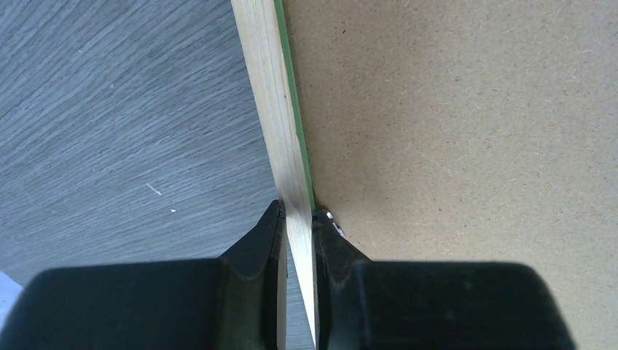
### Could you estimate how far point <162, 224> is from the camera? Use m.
0.207

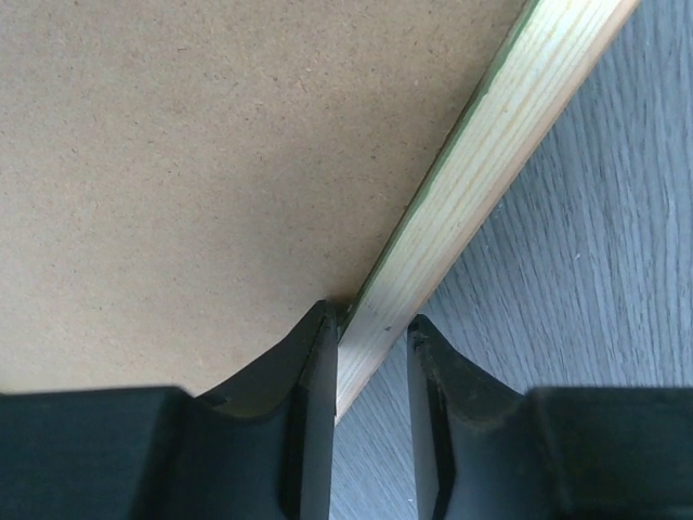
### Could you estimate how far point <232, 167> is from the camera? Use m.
0.136

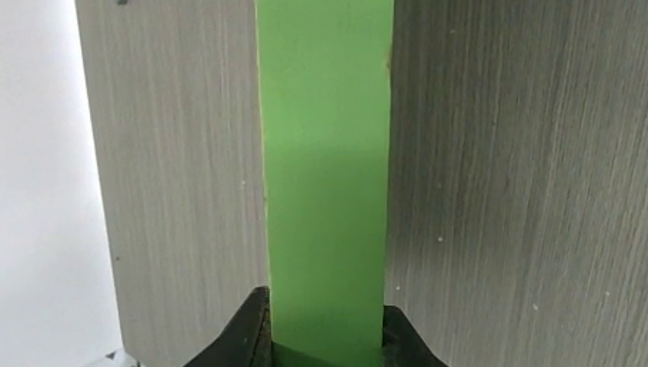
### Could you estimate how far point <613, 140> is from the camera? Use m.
0.310

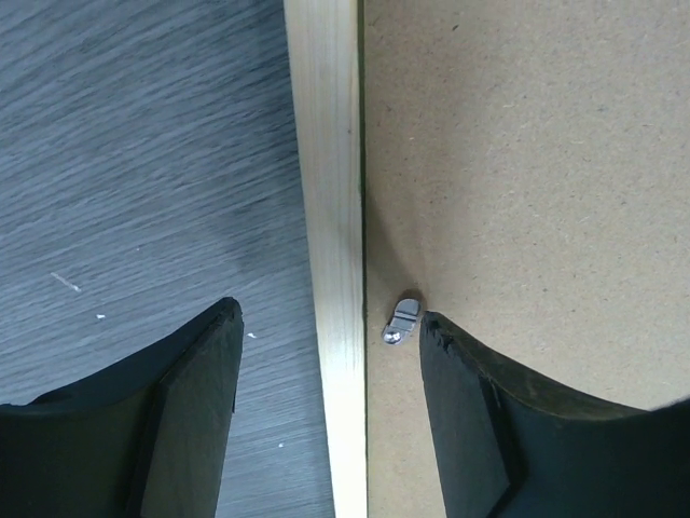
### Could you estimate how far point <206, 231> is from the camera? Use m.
0.149

